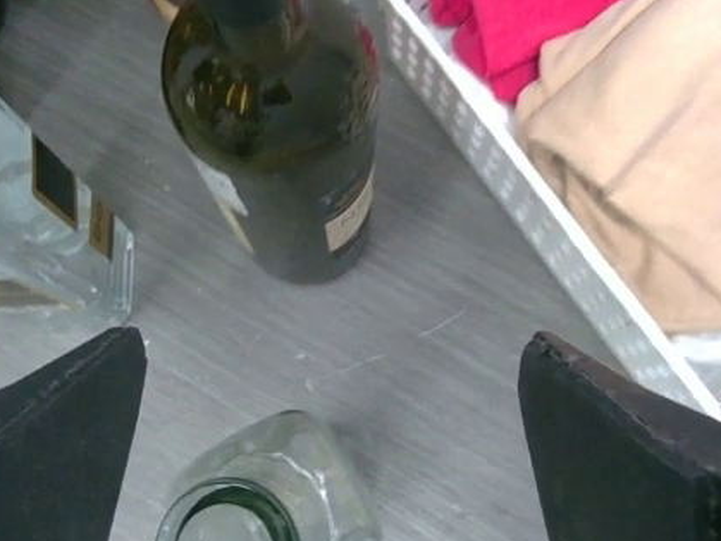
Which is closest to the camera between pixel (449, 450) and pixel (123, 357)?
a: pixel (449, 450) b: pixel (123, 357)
b
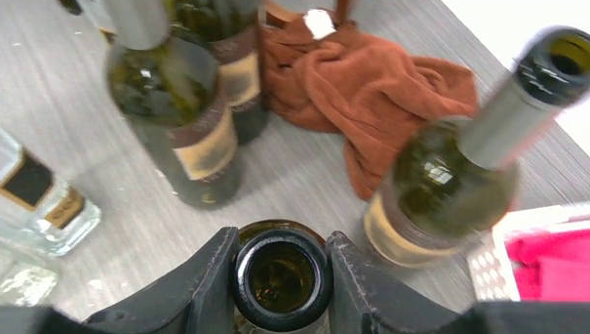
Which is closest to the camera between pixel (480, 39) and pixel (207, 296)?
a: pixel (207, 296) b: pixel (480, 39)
a
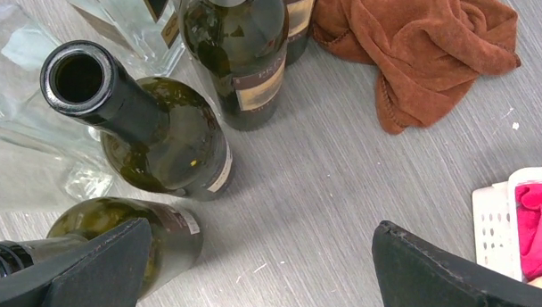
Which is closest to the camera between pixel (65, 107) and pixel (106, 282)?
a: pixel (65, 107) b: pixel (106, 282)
b
